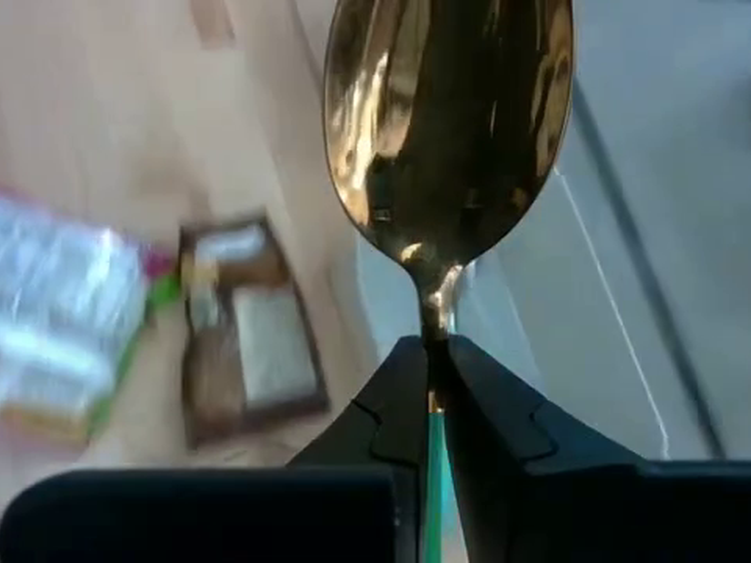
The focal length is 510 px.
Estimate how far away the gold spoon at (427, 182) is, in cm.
9.5
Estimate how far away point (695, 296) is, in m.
1.770
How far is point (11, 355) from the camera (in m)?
0.201
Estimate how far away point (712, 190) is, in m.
1.964
